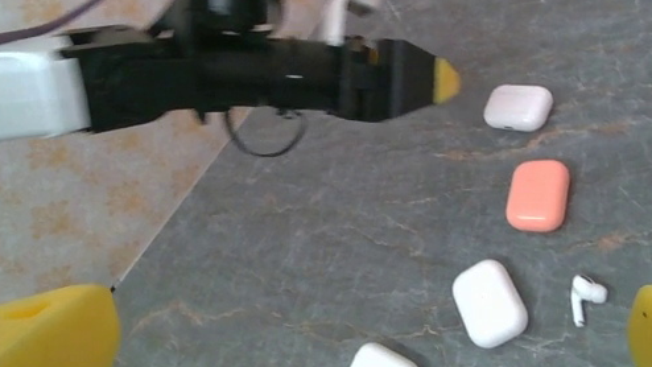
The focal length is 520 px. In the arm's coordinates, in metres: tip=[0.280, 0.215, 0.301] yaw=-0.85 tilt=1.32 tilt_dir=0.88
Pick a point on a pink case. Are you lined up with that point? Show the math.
Pink case: pixel (537, 201)
Going straight down, the gripper lands: below the picture
Error right in the picture ≈ -0.013 m
Error up in the picture ≈ 0.197 m
Picture right, in the arm's axes = (cos(yaw), sin(yaw)) = (cos(-0.85), sin(-0.85)) = (0.660, -0.751)
Picture up, in the arm's axes = (-sin(yaw), cos(yaw)) = (0.751, 0.660)
Move = error right × picture right + error up × picture up = -0.013 × (0.660, -0.751) + 0.197 × (0.751, 0.660) = (0.139, 0.140) m
Goal = tip + move = (0.280, 0.215) + (0.139, 0.140) = (0.419, 0.355) m
Length of the move = √(0.139² + 0.140²) = 0.197 m
Lined up (within 0.02 m)? 0.197 ≥ 0.02, so no
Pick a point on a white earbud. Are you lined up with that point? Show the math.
White earbud: pixel (584, 289)
Going straight down, the gripper lands: below the picture
Error right in the picture ≈ -0.002 m
Error up in the picture ≈ 0.126 m
Picture right, in the arm's axes = (cos(yaw), sin(yaw)) = (cos(-0.85), sin(-0.85)) = (0.660, -0.751)
Picture up, in the arm's axes = (-sin(yaw), cos(yaw)) = (0.751, 0.660)
Move = error right × picture right + error up × picture up = -0.002 × (0.660, -0.751) + 0.126 × (0.751, 0.660) = (0.093, 0.085) m
Goal = tip + move = (0.280, 0.215) + (0.093, 0.085) = (0.373, 0.300) m
Length of the move = √(0.093² + 0.085²) = 0.126 m
Lined up (within 0.02 m)? 0.126 ≥ 0.02, so no
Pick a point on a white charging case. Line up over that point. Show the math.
White charging case: pixel (519, 108)
Going straight down, the gripper lands: below the picture
Error right in the picture ≈ -0.006 m
Error up in the picture ≈ 0.294 m
Picture right, in the arm's axes = (cos(yaw), sin(yaw)) = (cos(-0.85), sin(-0.85)) = (0.660, -0.751)
Picture up, in the arm's axes = (-sin(yaw), cos(yaw)) = (0.751, 0.660)
Move = error right × picture right + error up × picture up = -0.006 × (0.660, -0.751) + 0.294 × (0.751, 0.660) = (0.217, 0.199) m
Goal = tip + move = (0.280, 0.215) + (0.217, 0.199) = (0.497, 0.414) m
Length of the move = √(0.217² + 0.199²) = 0.294 m
Lined up before the move (within 0.02 m)? 0.294 ≥ 0.02, so no
